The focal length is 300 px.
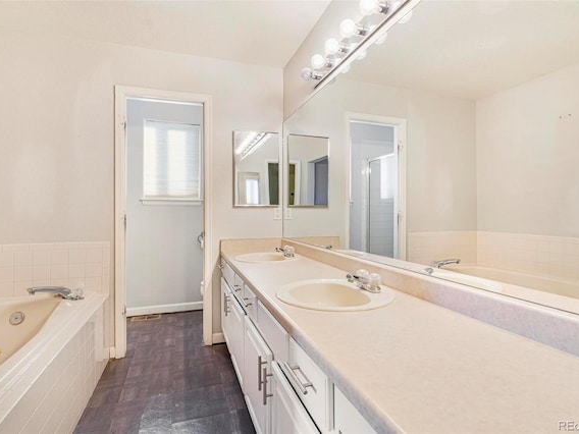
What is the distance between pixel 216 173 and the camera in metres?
2.53

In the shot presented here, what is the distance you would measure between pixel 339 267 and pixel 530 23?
127cm

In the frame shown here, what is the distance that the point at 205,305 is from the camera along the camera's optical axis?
2553mm

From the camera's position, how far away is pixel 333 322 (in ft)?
2.84

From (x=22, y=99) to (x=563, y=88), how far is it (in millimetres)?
2944

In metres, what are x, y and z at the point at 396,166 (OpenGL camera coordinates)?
(0.49, 0.23, -1.36)

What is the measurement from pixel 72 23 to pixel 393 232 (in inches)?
97.7

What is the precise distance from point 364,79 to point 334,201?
73cm

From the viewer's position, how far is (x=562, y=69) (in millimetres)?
700

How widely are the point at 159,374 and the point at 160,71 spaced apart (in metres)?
2.27

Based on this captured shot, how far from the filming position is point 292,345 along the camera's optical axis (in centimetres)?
88

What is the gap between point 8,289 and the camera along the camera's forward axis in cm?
212

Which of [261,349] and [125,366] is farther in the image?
[125,366]

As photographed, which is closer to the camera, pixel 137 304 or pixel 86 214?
pixel 86 214

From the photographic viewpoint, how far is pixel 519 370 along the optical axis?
1.92 ft

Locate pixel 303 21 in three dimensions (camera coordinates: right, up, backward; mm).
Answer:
(96, 1326, -2025)

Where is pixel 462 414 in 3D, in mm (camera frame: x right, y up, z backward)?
(270, -308, -458)

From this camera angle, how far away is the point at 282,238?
2.68 meters

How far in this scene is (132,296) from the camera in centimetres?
321

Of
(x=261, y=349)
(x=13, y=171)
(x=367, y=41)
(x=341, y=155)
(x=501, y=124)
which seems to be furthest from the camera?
(x=13, y=171)

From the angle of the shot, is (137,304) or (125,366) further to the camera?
(137,304)

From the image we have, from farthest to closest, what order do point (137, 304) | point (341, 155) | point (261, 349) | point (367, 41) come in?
point (137, 304)
point (341, 155)
point (367, 41)
point (261, 349)

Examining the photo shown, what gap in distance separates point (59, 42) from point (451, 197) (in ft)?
9.08
